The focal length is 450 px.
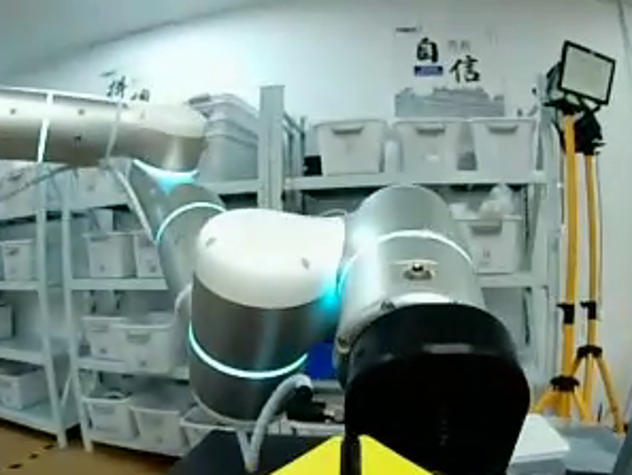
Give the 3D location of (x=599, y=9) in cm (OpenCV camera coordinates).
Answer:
(169.2, -146.8, 211.2)

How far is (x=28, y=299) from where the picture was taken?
9.076 ft

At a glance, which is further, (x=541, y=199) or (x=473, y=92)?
(x=473, y=92)

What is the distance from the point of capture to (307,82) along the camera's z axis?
2.453 meters

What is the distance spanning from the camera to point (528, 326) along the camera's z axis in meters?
2.049

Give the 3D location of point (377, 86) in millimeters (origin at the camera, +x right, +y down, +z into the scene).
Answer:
(327, -838, 2368)

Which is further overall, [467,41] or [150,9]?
[150,9]

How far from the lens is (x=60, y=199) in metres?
2.226

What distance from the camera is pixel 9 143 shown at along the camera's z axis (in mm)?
486

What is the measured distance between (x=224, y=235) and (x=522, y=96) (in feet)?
7.771

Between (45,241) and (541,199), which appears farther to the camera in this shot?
(45,241)

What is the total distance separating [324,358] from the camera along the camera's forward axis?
1.769 meters

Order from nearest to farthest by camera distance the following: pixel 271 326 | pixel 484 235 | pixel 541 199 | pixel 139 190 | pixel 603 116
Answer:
pixel 271 326, pixel 139 190, pixel 484 235, pixel 541 199, pixel 603 116

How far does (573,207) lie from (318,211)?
1253 millimetres

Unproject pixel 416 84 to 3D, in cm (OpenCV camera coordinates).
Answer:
(53.2, -84.9, 232.4)

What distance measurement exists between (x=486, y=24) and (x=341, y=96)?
0.955m

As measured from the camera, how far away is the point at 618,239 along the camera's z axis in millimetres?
2044

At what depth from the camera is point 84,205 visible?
7.030 feet

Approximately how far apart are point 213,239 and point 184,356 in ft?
6.228

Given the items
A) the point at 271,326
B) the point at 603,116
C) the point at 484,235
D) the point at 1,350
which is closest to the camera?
the point at 271,326

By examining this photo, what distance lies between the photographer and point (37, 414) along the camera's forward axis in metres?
2.270

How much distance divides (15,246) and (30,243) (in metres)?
0.140

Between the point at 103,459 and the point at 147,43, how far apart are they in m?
2.571
